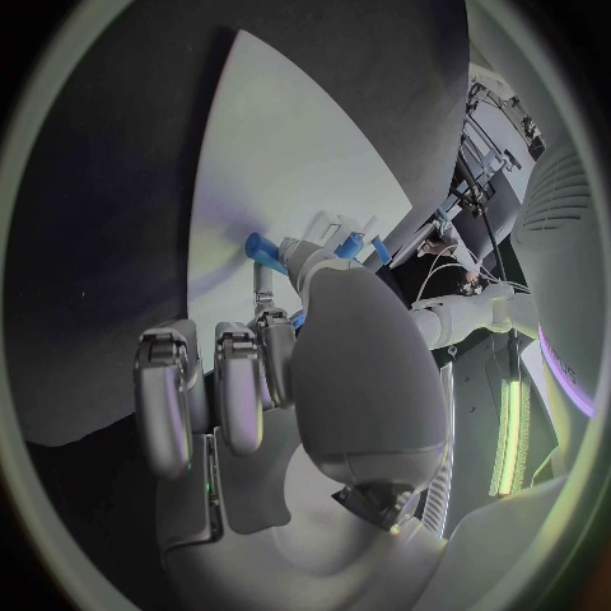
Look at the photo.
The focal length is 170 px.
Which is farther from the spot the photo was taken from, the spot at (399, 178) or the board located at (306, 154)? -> The spot at (399, 178).
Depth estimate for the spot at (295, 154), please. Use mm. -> 86 millimetres.
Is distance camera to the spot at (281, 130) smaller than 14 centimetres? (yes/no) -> Yes.
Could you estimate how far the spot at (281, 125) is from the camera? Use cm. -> 6.7 centimetres.
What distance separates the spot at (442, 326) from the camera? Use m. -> 0.345 metres.
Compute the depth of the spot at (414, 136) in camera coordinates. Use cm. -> 12.6 centimetres.
